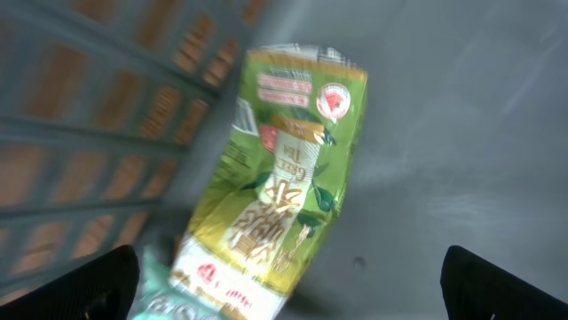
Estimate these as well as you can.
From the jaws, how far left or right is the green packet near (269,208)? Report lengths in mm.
left by 7
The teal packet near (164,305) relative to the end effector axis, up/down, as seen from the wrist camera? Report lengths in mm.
down by 69
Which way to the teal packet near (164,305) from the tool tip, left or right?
left
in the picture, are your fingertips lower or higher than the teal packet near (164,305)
higher
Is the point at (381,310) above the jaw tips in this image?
no
